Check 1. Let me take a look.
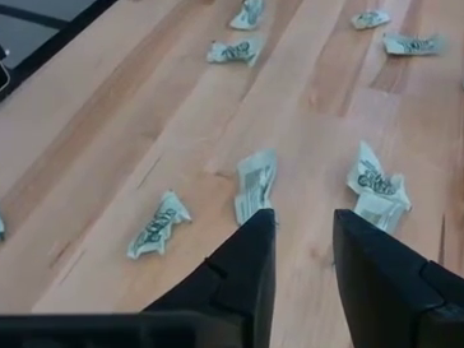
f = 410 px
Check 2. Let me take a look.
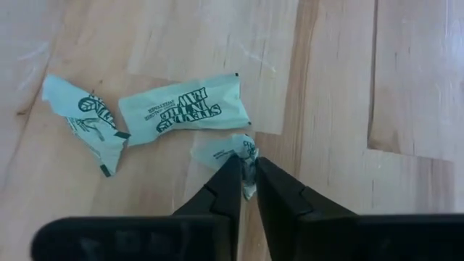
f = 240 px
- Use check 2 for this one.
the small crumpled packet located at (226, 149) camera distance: 114 mm
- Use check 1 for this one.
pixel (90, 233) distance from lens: 282 mm
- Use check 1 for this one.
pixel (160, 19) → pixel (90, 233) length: 250 mm
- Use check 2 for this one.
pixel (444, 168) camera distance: 115 mm
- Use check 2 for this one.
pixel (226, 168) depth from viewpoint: 91 mm
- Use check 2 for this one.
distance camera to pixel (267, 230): 89 mm
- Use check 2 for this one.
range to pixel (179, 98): 121 mm
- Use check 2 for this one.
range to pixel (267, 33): 131 mm
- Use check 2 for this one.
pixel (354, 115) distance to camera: 121 mm
